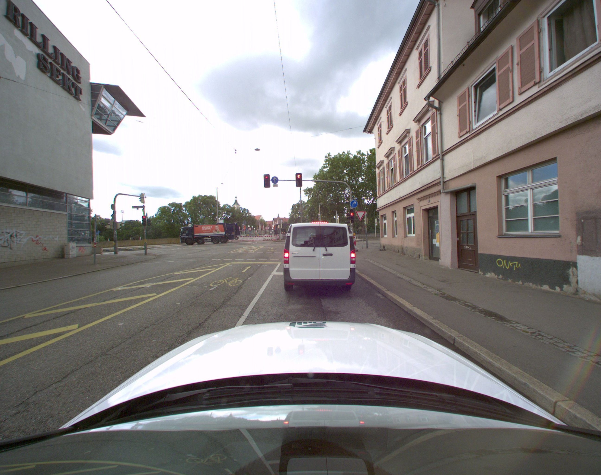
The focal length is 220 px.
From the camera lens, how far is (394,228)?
52.8 ft

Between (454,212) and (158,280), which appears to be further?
(454,212)

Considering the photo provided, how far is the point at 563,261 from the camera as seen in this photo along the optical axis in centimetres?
511

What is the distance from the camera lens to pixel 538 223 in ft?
19.1

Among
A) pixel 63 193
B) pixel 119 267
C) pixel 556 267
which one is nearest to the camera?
pixel 556 267

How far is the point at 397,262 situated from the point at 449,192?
384cm

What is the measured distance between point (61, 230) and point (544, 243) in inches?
1021

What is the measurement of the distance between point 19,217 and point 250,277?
53.2ft

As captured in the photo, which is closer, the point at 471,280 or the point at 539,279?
the point at 539,279

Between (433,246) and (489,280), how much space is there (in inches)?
183

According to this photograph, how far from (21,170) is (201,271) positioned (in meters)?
12.9

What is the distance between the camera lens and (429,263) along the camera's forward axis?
1023cm

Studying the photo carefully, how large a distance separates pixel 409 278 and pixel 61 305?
371 inches

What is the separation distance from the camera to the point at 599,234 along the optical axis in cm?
449

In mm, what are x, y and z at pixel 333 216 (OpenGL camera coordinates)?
(7157, 4893, -55533)

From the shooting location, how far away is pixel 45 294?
254 inches

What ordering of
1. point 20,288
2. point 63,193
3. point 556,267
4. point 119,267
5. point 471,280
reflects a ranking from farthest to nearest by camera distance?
1. point 63,193
2. point 119,267
3. point 20,288
4. point 471,280
5. point 556,267

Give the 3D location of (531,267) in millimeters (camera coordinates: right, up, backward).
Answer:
(5880, -799, -5822)

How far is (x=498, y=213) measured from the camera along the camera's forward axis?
687 centimetres

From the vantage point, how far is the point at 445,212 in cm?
928

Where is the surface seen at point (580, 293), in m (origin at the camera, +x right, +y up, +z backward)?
(5.87, -1.20, -4.79)

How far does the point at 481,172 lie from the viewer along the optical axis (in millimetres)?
7370

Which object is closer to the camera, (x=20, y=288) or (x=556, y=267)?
(x=556, y=267)
